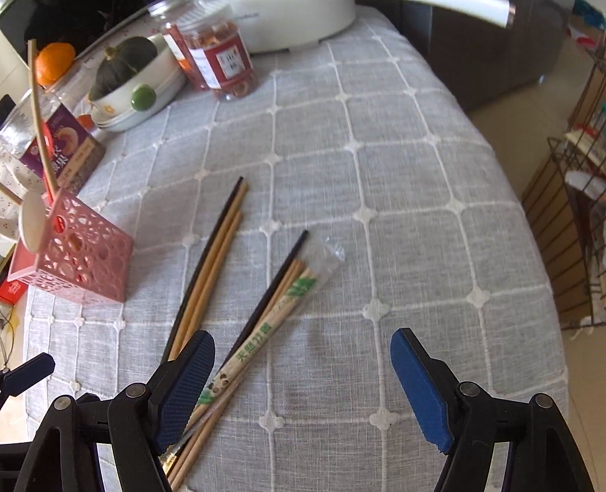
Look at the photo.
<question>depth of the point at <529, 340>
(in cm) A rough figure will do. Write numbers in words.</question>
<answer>Fourteen centimetres</answer>
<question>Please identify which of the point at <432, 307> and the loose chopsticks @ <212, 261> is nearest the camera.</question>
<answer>The point at <432, 307></answer>
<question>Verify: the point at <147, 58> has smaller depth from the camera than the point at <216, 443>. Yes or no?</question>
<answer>No</answer>
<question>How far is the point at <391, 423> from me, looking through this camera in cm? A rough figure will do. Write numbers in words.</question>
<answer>Fourteen centimetres</answer>
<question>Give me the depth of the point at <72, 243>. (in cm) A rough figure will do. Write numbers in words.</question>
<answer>Sixteen centimetres</answer>
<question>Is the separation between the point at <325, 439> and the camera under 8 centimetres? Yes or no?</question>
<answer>No</answer>
